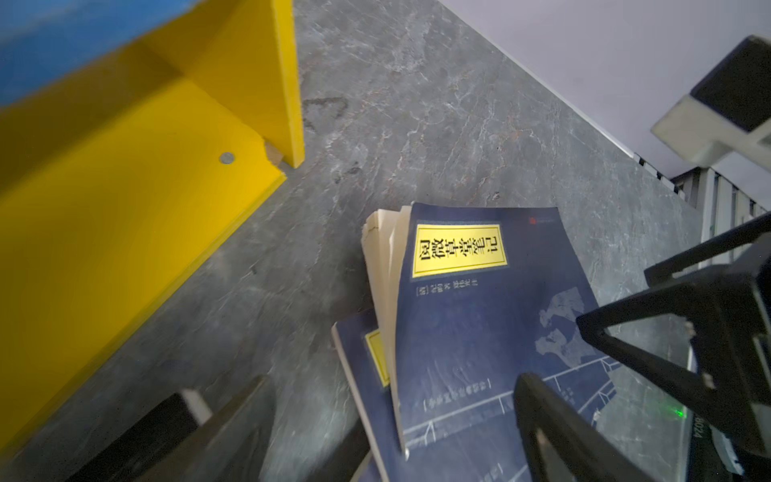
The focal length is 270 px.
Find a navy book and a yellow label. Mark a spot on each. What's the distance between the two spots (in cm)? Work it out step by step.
Navy book: pixel (496, 293), depth ≈ 19.2 cm
Yellow label: pixel (453, 248), depth ≈ 18.9 cm
Offset across the image ≈ 4.3 cm
Depth offset = 19.2 − 18.9 = 0.3 cm
Straight-line distance = √(offset across the image² + depth offset²) = √(4.3² + 0.3²) = 4.3 cm
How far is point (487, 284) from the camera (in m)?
0.19
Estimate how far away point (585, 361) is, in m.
0.20
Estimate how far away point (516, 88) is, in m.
0.33
